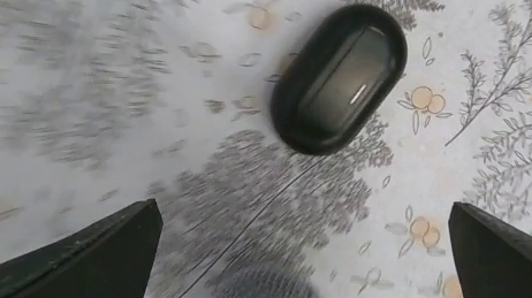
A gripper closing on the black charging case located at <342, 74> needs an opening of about 4 cm.
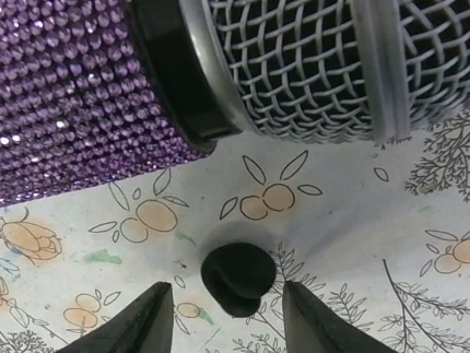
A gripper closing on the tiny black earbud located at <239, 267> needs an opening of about 2 cm.
